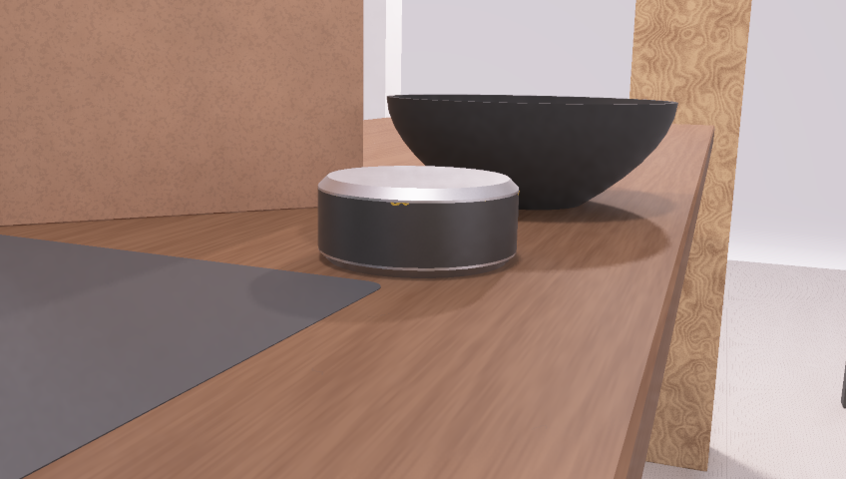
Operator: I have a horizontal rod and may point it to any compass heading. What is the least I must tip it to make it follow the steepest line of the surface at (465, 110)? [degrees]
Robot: 81°.
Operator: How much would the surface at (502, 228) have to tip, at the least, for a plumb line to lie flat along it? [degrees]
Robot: 0°.
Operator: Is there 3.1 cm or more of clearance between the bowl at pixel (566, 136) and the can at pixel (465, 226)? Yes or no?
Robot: Yes.
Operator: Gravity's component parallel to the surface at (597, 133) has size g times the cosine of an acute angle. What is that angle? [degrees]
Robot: 22°.
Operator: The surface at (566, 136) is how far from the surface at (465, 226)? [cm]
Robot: 13.7 cm.
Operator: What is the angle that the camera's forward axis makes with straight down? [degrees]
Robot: 79°.
